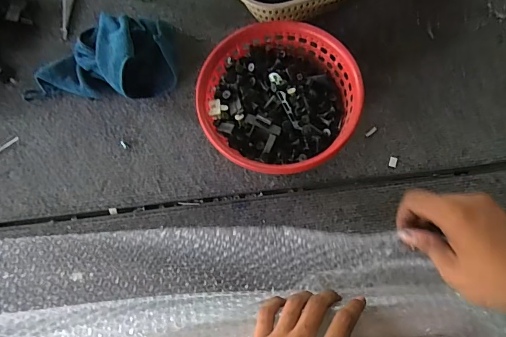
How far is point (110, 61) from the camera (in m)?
0.489
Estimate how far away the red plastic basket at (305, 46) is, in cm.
49.6
